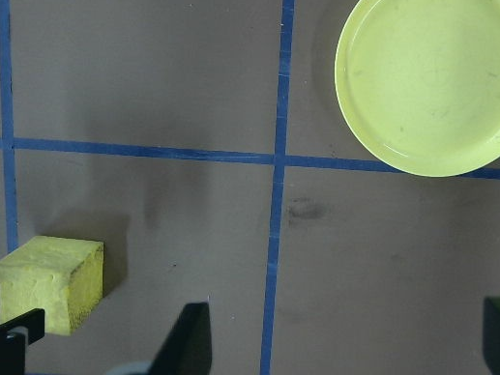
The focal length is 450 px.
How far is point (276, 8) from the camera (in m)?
0.384
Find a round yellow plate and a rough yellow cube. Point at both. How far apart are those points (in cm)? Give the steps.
Round yellow plate: pixel (444, 53), depth ≈ 39.2 cm
Rough yellow cube: pixel (52, 274), depth ≈ 36.2 cm
Offset across the image ≈ 37.5 cm
Depth offset = 39.2 − 36.2 = 3.0 cm
Straight-line distance = √(offset across the image² + depth offset²) = √(37.5² + 3.0²) = 37.6 cm
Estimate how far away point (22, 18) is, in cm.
38.0
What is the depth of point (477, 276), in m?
0.436
